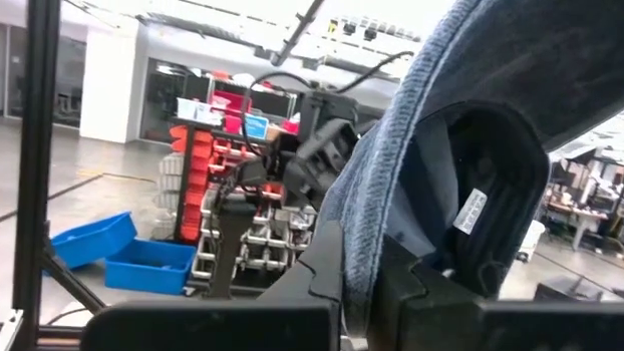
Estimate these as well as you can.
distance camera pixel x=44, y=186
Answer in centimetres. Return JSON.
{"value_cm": 62.2}
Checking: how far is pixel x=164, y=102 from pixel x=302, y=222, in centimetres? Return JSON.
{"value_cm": 399.6}
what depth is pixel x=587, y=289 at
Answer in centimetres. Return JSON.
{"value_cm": 222.8}
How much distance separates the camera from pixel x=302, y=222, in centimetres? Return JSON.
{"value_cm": 258.1}
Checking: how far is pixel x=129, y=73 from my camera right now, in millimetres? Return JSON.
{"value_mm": 5217}
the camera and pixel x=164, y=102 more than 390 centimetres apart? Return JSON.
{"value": true}
